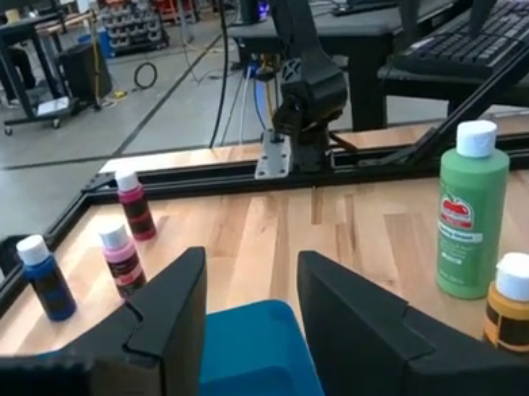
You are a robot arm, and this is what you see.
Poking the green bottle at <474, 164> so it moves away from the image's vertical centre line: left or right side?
left
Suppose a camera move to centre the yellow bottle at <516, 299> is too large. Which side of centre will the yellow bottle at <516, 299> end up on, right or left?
left
